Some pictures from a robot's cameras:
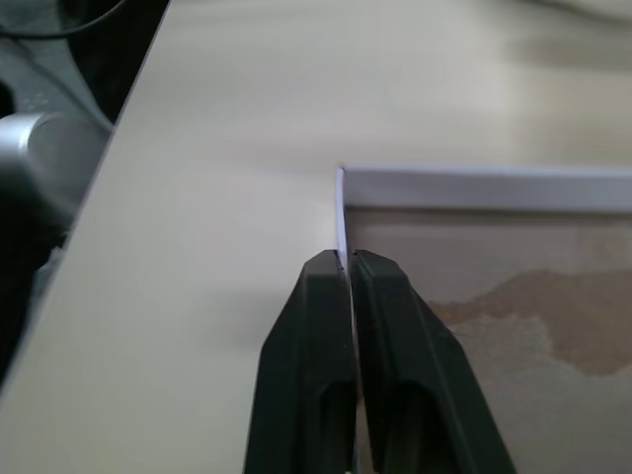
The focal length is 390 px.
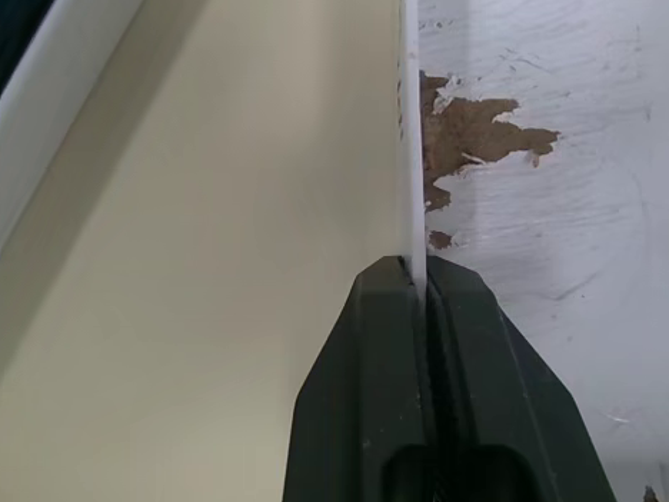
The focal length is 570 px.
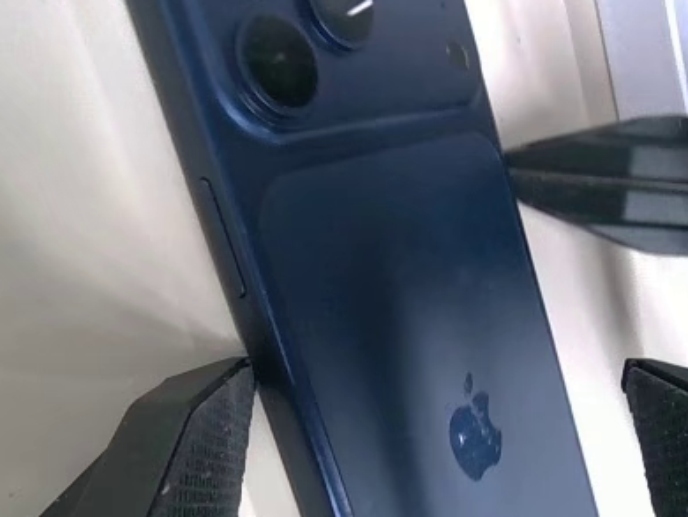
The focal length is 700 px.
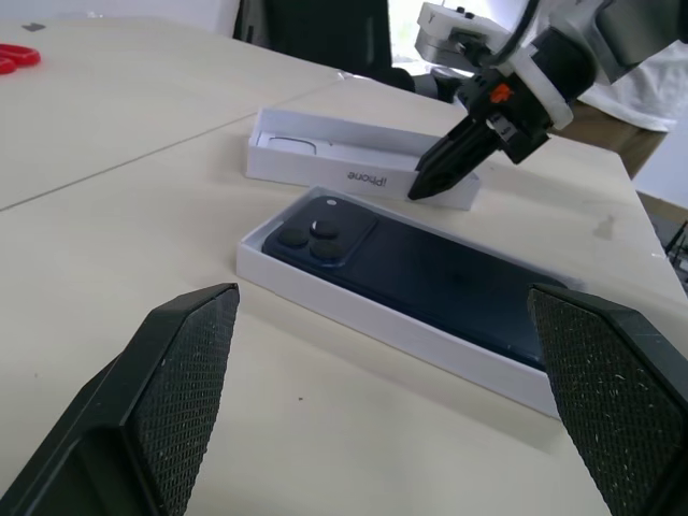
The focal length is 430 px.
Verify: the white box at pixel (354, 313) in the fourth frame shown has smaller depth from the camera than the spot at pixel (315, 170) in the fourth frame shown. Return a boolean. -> True
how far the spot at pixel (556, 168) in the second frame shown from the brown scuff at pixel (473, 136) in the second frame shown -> Close to 0.7 in.
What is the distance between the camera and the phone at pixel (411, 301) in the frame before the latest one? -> 4.7 in from the camera.
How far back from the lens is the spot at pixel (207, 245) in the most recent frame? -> Somewhere near 9.6 in.
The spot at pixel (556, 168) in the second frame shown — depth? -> The depth is 4.3 in.
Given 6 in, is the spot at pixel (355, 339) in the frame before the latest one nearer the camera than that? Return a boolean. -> True
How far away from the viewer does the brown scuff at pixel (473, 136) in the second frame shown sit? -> I'd say 4.3 in.
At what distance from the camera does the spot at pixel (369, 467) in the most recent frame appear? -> Close to 6.0 in.
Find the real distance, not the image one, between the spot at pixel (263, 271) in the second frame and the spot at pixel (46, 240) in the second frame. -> Approximately 1.8 in.
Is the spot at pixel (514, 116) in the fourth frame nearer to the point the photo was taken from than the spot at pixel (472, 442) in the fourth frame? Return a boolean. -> False
